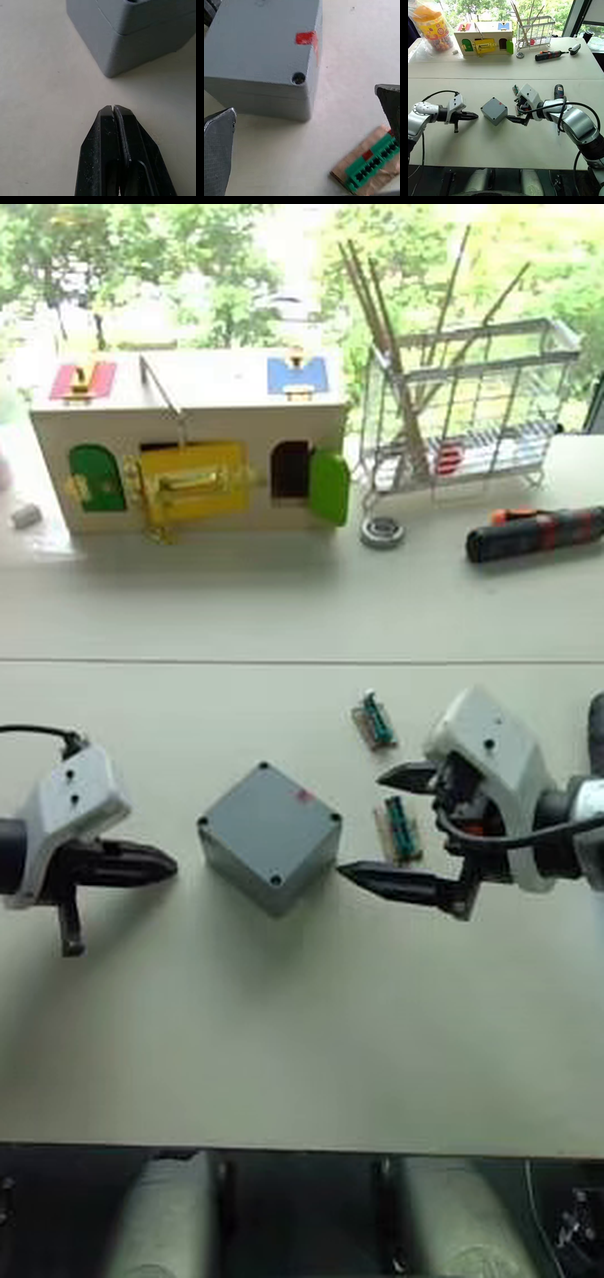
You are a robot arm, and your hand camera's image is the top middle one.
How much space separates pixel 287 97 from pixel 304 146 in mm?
44

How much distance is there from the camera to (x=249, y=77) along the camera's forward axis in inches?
4.37

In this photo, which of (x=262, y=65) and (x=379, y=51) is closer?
(x=262, y=65)

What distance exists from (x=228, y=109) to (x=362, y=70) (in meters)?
0.11

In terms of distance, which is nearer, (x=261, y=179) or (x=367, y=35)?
(x=261, y=179)

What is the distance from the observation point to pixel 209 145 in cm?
7.4

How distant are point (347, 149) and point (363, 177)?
22 millimetres

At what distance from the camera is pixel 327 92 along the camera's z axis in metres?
0.16

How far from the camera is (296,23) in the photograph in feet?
0.41

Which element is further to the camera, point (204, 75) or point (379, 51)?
point (379, 51)

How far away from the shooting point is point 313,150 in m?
0.14

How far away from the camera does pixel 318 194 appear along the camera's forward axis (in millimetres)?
132

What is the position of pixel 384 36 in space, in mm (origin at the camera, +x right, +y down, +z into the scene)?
(71, -53, 183)

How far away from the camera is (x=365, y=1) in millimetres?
200

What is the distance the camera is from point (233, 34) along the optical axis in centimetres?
12.7

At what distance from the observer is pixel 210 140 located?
75 millimetres

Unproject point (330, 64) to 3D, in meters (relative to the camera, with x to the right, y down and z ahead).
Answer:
(0.023, -0.027, 0.172)

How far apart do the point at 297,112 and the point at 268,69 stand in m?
0.04

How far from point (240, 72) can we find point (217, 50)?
0.02m

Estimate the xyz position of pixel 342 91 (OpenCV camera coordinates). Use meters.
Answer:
(0.031, -0.005, 0.162)

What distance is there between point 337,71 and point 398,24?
0.246ft
